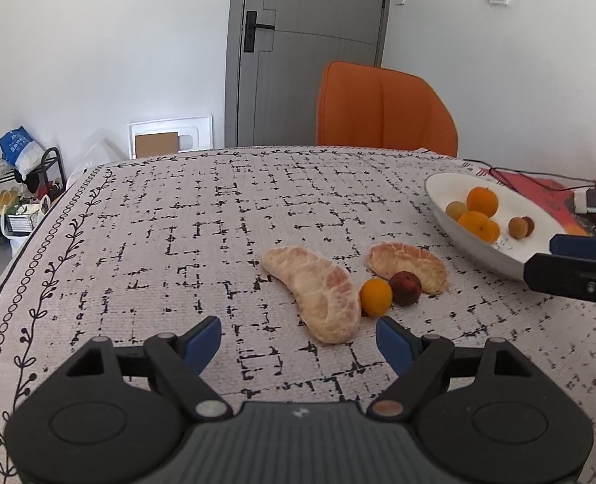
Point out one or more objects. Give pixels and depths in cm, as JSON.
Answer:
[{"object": "dark red fruit", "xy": [404, 288], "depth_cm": 20.0}, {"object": "orange chair", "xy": [384, 105], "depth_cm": 76.8}]

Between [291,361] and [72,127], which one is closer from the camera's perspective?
[291,361]

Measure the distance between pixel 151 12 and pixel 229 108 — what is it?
0.725 metres

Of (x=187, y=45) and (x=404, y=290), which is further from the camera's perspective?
(x=187, y=45)

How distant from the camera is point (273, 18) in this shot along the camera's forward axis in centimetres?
124.4

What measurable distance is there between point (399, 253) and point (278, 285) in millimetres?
99

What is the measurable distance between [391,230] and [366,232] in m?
0.027

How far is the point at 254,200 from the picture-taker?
1.014 feet

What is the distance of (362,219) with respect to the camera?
291mm

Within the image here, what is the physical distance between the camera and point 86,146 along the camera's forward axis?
1332mm

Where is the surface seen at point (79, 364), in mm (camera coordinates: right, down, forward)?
(-66, 36, 67)

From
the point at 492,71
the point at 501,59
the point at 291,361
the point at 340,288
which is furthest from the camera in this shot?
the point at 492,71

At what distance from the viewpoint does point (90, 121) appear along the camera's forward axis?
4.154ft

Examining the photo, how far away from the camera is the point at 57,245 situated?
0.221m

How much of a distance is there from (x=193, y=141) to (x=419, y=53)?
1.278m

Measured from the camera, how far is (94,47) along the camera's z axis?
1.039 metres

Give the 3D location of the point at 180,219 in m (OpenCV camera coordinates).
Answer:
(-0.111, -0.021, 0.268)

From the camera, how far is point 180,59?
1.259 metres
